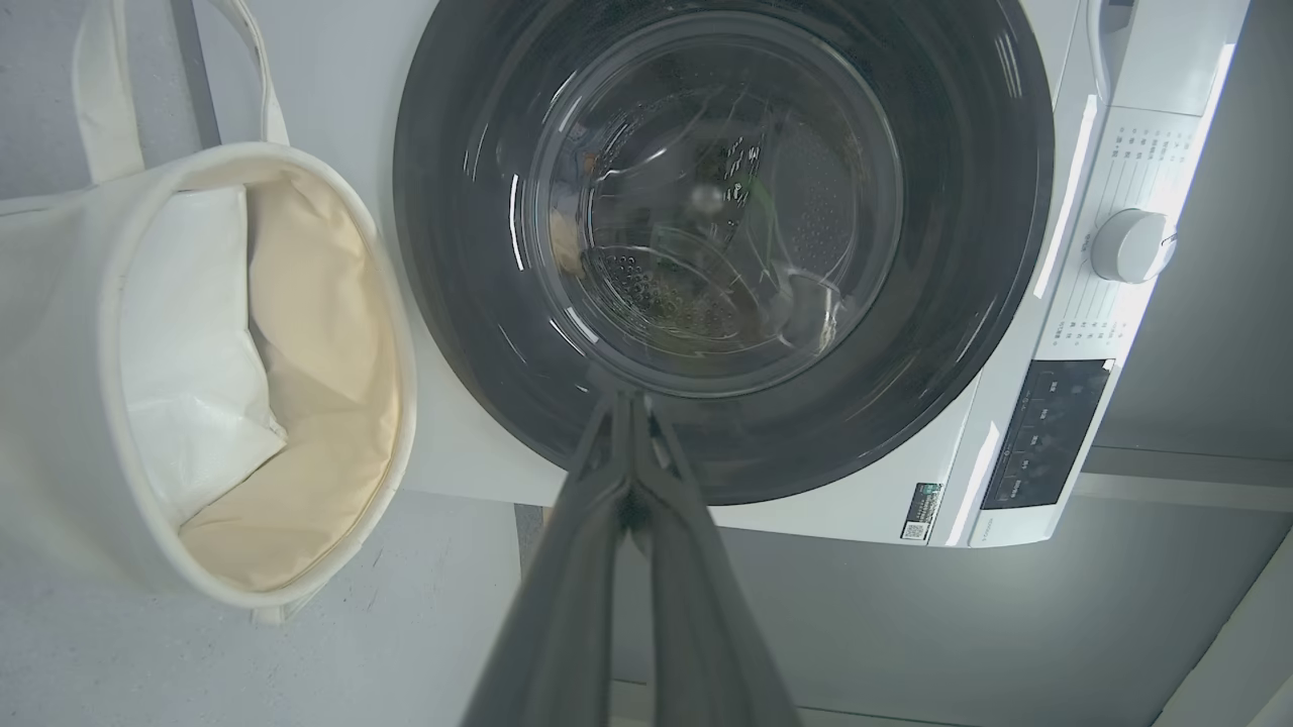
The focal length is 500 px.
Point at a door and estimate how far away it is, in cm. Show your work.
Location: (960, 203)
Endpoints: (404, 252), (1035, 252)
Size in the image = 1035 - 404 = 631 px
Real size ≈ 48.6 cm
Depth = focal length × real size / size in the image = 500 × 48.6 / 631 = 38.5 cm
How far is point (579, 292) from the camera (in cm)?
47.0
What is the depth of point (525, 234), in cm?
44.1
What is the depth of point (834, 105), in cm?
37.4
